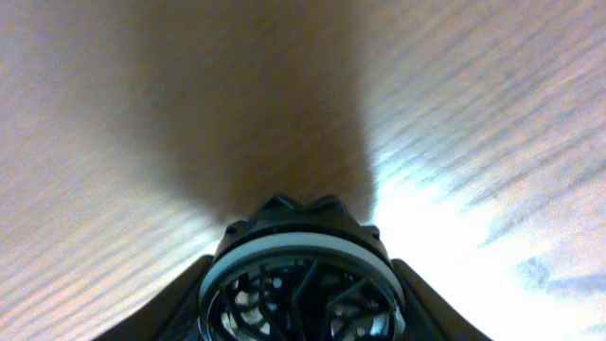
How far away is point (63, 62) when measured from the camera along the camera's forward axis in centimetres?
8.5

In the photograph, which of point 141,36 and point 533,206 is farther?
point 533,206

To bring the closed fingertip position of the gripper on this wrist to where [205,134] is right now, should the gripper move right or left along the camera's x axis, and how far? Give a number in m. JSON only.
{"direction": "left", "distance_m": 0.028}

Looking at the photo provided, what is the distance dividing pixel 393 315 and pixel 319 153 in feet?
0.159

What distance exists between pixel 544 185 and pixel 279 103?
90 mm

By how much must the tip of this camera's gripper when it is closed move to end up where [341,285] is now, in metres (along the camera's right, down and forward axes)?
(0.010, -0.008, -0.024)

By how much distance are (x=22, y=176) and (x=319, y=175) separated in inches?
3.83

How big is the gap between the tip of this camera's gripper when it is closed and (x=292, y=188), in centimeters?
2.9

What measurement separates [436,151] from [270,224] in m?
0.056

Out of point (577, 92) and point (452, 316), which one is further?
point (577, 92)

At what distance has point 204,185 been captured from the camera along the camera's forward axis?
0.100 m

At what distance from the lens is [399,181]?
3.91 inches

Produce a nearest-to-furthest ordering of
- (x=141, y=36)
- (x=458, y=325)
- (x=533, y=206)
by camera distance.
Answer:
1. (x=458, y=325)
2. (x=141, y=36)
3. (x=533, y=206)

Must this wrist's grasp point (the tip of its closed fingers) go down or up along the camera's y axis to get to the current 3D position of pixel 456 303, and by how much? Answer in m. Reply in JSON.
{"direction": "down", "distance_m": 0.019}

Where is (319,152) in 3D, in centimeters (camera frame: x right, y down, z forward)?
(0.6, -0.5, 9.5)

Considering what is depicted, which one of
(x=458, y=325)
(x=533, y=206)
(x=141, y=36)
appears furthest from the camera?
(x=533, y=206)

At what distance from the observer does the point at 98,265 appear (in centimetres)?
11.5

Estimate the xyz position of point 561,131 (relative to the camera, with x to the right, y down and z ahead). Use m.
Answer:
(0.079, -0.011, 0.092)

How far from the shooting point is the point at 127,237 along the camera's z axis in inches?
4.32

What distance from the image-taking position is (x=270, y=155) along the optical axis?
0.096 meters

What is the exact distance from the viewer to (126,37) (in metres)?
0.082

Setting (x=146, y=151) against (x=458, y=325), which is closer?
(x=458, y=325)

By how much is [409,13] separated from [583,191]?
84 mm

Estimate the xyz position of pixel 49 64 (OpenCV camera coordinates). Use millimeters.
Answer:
(-70, -29, 85)

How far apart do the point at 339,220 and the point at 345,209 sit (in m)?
0.012

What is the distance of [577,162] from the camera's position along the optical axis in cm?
9.6

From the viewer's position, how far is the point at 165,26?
80 mm
